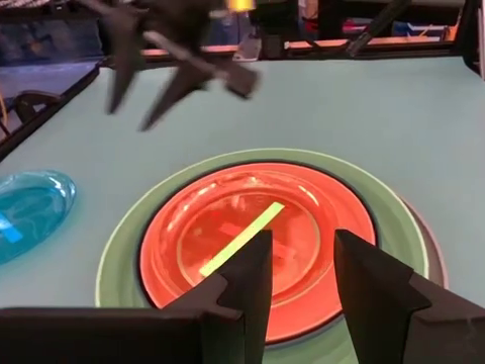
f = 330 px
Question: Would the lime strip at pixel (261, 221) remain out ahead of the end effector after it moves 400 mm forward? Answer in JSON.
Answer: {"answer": false}

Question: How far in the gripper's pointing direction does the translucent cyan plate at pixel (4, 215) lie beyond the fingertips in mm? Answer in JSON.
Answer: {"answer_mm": 232}

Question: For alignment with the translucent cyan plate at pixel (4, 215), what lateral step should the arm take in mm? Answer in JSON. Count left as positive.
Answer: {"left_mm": 311}

